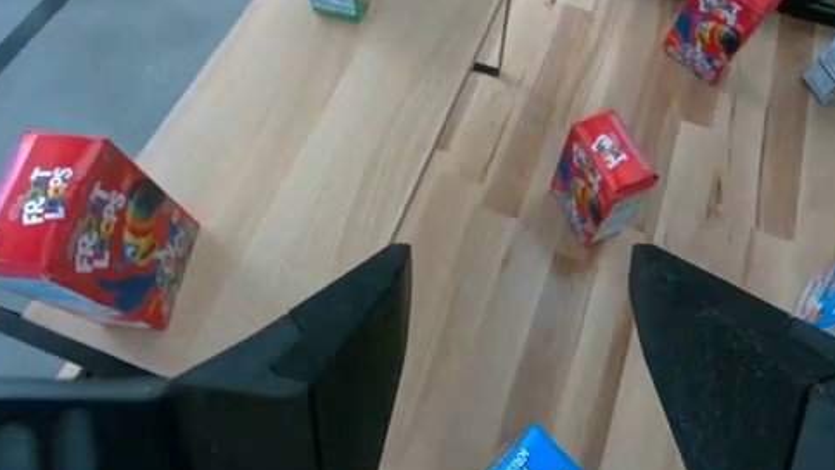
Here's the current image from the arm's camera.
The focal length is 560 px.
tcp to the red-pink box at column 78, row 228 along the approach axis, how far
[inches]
6 inches
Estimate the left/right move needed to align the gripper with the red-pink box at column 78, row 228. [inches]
left by 8 inches
